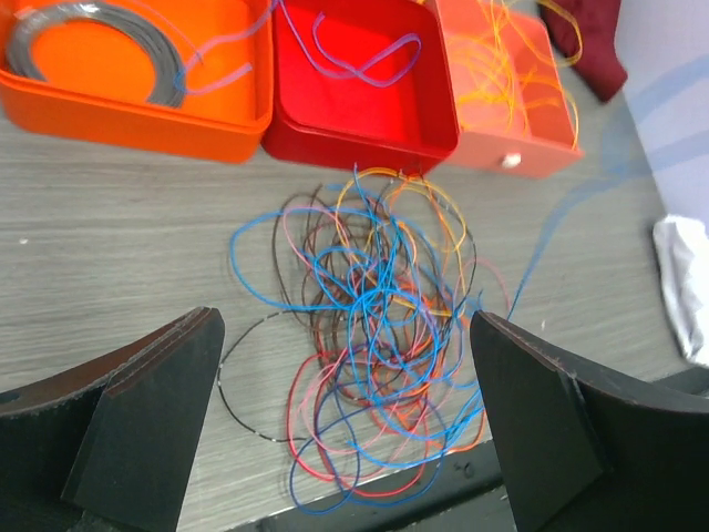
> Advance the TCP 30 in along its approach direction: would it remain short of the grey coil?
No.
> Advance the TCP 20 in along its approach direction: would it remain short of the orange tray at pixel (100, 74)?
No.
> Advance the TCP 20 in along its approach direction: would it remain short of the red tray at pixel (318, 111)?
No.
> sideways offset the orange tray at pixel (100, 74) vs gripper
8 in to the left.
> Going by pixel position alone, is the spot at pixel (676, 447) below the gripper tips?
Yes.
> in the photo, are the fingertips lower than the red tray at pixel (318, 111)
Yes.
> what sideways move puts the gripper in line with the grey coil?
7 in to the left.
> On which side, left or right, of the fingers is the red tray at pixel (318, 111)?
Left.
